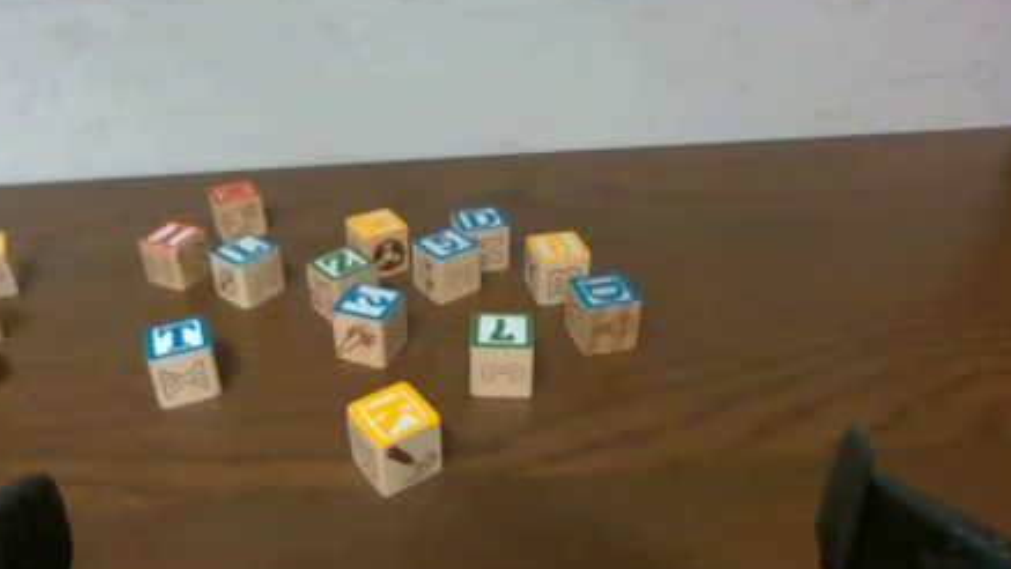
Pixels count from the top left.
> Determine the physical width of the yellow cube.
The yellow cube: about 4.1 cm.
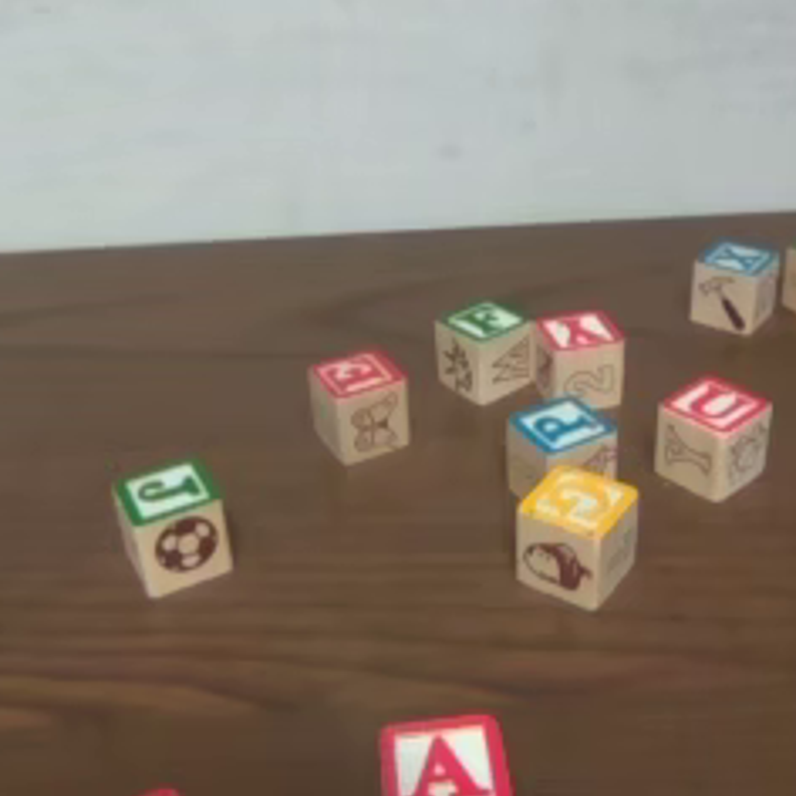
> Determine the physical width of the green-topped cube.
The green-topped cube: about 3.3 cm.
